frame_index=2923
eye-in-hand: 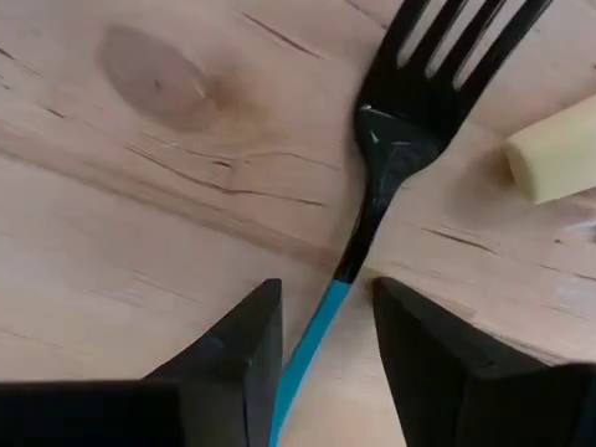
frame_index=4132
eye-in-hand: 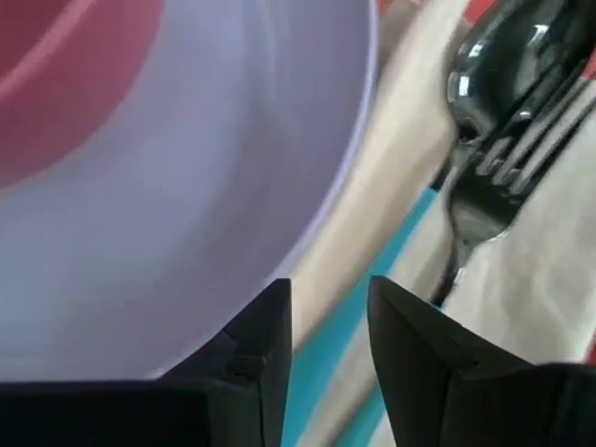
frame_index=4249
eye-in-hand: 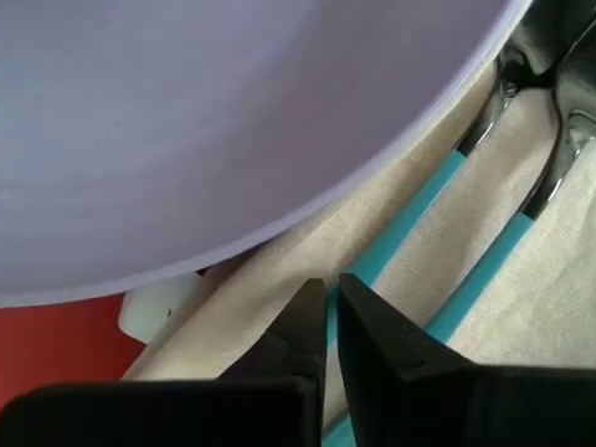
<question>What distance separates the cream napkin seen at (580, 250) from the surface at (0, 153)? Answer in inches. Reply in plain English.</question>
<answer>Roughly 6.0 inches in a straight line.</answer>
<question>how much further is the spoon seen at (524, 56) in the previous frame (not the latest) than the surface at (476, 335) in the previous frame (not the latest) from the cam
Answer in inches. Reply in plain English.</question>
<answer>About 2.8 inches.</answer>
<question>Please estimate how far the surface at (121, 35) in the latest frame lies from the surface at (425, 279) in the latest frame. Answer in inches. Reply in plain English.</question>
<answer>They're about 3.8 inches apart.</answer>
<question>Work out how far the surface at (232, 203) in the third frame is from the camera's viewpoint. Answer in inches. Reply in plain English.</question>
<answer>Around 3.4 inches.</answer>
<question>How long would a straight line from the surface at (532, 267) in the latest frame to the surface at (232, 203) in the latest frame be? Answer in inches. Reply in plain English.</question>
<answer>Close to 3.3 inches.</answer>
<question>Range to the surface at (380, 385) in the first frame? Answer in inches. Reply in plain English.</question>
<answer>4.8 inches from the camera.</answer>
